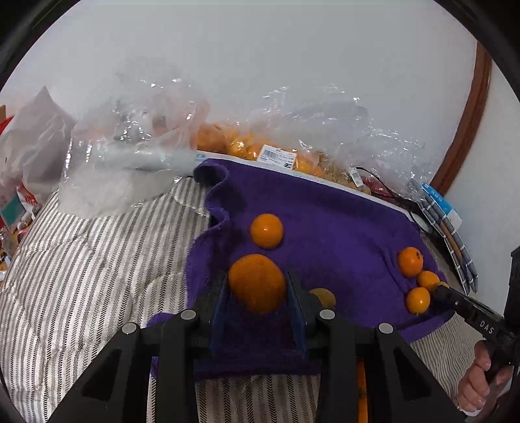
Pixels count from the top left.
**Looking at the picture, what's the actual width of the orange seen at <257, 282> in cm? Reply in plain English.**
Close to 3.7 centimetres.

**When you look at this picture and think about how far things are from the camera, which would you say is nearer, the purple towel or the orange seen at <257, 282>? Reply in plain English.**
The orange is the nearer one.

